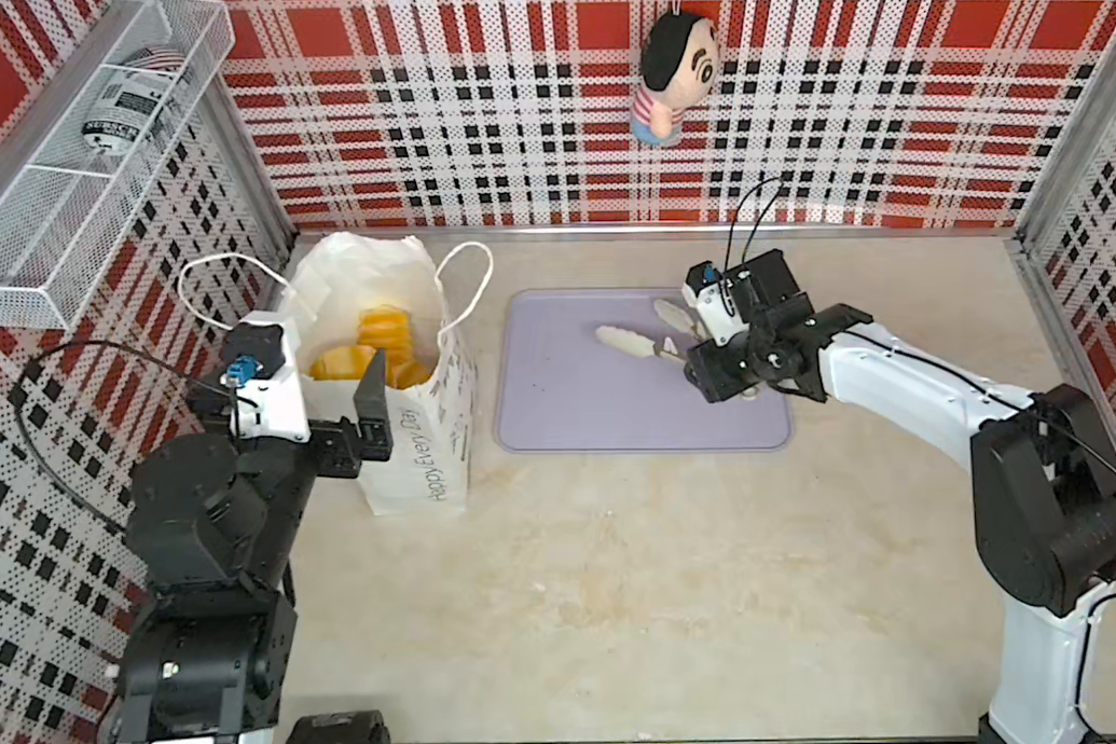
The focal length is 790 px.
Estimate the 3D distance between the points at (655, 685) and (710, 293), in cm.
41.5
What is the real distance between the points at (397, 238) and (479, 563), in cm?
38.0
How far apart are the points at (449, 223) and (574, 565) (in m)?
0.62
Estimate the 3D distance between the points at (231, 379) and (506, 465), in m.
0.53
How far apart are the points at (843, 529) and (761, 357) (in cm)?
28.0
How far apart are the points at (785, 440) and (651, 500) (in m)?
0.19
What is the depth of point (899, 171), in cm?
121.4
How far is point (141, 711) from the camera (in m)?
0.44
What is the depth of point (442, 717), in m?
0.81
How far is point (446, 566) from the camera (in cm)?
90.9
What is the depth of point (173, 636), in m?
0.46
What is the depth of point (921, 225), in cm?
126.5
